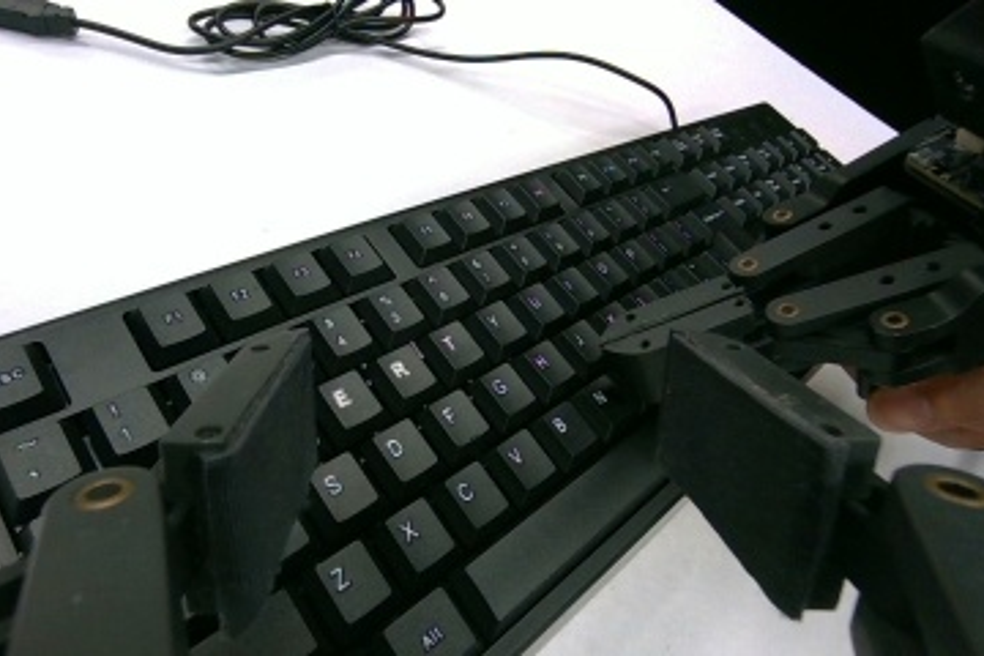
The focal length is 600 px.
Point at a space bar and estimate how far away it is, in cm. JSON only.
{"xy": [512, 572], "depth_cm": 14.4}
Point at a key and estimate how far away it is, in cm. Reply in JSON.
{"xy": [1, 386], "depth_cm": 12.9}
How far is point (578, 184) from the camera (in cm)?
24.3
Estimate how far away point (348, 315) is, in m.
0.169
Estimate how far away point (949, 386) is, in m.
0.165
